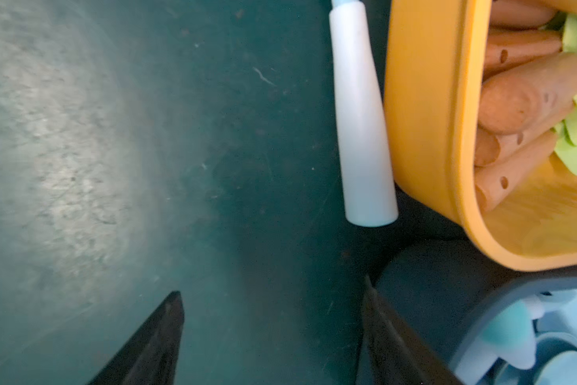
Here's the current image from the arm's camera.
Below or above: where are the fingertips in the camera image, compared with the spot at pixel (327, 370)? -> The fingertips appear above the spot at pixel (327, 370) in the camera image.
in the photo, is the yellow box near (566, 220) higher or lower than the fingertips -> The yellow box near (566, 220) is higher in the photo.
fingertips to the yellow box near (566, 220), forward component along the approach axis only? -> Around 5.9 cm to go.
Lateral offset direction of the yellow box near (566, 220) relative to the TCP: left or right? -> Right, no doubt.
